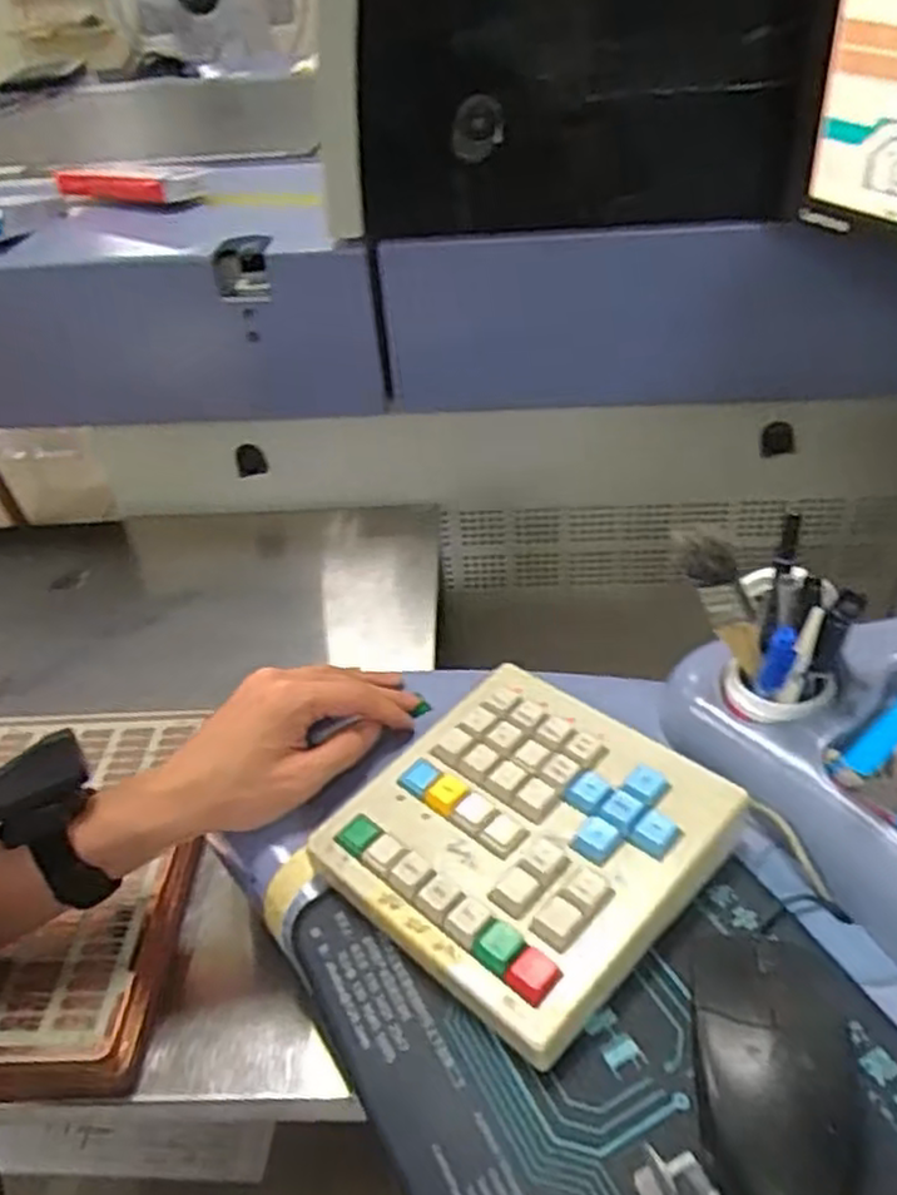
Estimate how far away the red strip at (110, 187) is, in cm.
87.2
